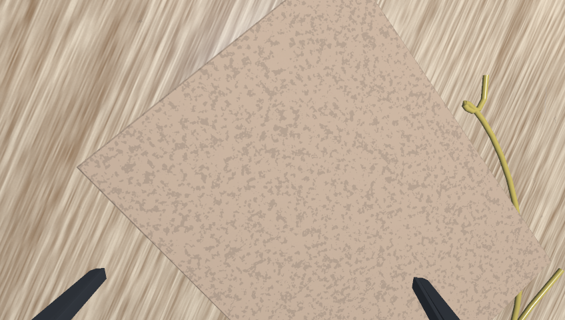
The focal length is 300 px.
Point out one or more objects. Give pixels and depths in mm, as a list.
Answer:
- box [318,179]: 144 mm

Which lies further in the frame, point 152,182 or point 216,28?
point 216,28

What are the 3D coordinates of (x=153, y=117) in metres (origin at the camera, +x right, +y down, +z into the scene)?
(-0.055, -0.018, 0.128)

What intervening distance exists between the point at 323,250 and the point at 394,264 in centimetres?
4.0

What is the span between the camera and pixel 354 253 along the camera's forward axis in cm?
15.0

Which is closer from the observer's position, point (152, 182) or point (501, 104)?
point (152, 182)

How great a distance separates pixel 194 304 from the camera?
19.2 centimetres

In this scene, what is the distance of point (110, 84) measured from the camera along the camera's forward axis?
0.568ft

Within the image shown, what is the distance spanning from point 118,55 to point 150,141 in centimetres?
7.8

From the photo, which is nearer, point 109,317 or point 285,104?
point 285,104

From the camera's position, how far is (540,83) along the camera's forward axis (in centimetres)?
22.6

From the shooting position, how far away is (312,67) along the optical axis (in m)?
0.14

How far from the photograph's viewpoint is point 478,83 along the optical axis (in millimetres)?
216

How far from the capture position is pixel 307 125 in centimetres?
14.1

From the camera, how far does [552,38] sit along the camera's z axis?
0.737ft

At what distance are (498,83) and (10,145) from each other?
317mm

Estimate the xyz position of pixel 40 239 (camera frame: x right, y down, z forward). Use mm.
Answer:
(-140, 46, 173)

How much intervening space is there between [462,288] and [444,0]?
0.19 metres
